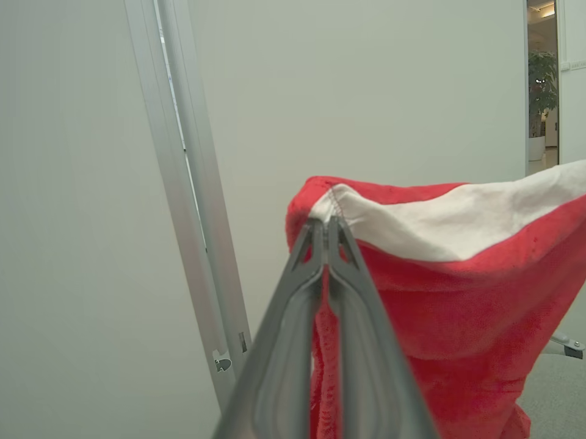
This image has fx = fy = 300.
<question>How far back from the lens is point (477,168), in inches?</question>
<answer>~28.9 in</answer>
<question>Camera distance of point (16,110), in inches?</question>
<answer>~12.1 in</answer>
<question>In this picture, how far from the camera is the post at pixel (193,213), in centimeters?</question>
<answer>~41.0 cm</answer>
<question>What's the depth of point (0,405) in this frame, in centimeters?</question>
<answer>~33.3 cm</answer>
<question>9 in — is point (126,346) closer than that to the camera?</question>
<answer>no</answer>
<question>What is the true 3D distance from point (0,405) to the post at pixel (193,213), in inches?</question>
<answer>~11.6 in</answer>
